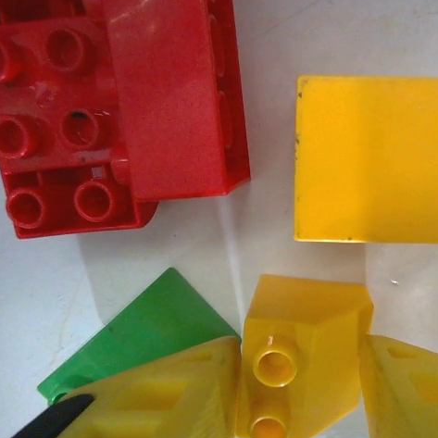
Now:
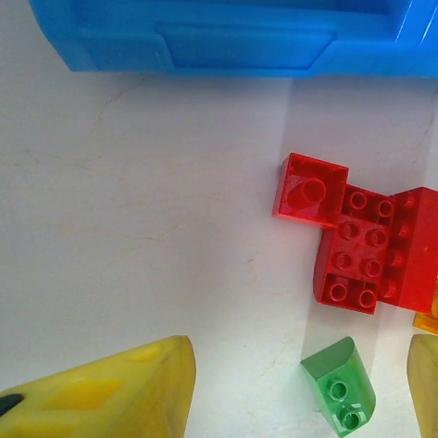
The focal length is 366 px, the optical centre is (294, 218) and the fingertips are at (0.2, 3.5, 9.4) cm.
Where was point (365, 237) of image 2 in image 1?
[42, 61]
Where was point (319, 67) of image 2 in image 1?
out of view
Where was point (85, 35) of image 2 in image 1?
out of view
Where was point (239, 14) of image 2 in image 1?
out of view
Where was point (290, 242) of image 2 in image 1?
out of view
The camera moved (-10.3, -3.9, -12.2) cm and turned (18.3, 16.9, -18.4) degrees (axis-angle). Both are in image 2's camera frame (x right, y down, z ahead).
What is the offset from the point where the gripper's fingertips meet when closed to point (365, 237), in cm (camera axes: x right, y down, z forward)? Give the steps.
Match in image 1: (42, 61)
Lens distortion: small
Corrected for the turn = (42, 61) rotated by (-18.3, -16.9, 18.4) degrees = (-50, 67)
Shift in x = -50 - 365 = -415 px
Pixels from centre = -50 - 294 = -344 px
Depth = (focal length * move right - pixels from centre * move ahead) / shift = (366 * (-10.3) - (-344) * (-12.2)) / (-415) = (-3769.8 - 4196.8) / (-415) = -7966.6 / (-415) = 19.2 cm
Right of the camera = (x - centre x) * depth / focal length = (365 - 294) * 19.2 / 366 = 3.7 cm
Down from the camera = (y - centre y) * depth / focal length = (237 - 218) * 19.2 / 366 = 1.0 cm
Offset = (right, down, depth) - fingertips = (3.7, 1.0, 19.2) - (0.2, 3.5, 9.4) = (3.5, -2.5, 9.8) cm
Would closing now pinch that exact spot? no
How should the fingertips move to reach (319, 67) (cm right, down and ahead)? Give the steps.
Match in image 1: out of view, so can't triangulate
Depth by eye ~ 17.7 cm
Right of the camera = (x - centre x) * depth / focal length = (319 - 294) * 17.7 / 366 = 1.2 cm
Down from the camera = (y - centre y) * depth / focal length = (67 - 218) * 17.7 / 366 = -7.3 cm
Offset = (right, down, depth) - fingertips = (1.2, -7.3, 17.7) - (0.2, 3.5, 9.4) = (1.0, -10.8, 8.3) cm
Would closing now pinch that exact spot? no
